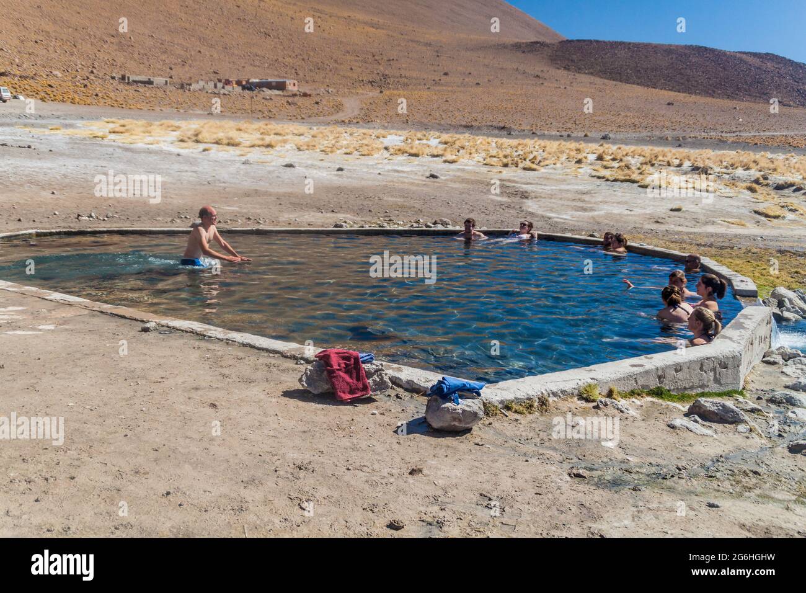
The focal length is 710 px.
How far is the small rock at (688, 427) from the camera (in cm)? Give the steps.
Edges: (667, 423), (715, 434)
Real span ≈ 38.4 cm
Span in the image = √((715 − 667)² + (434 − 423)²) = 49 px
Distance = focal length × real span / span in the image = 710 × 38.4 / 49 = 556.4 cm
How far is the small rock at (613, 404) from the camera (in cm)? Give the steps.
Edges: (596, 403), (634, 411)
Real span ≈ 31.9 cm
Span in the image = √((634 − 596)² + (411 − 403)²) = 39 px
Distance = focal length × real span / span in the image = 710 × 31.9 / 39 = 580.7 cm
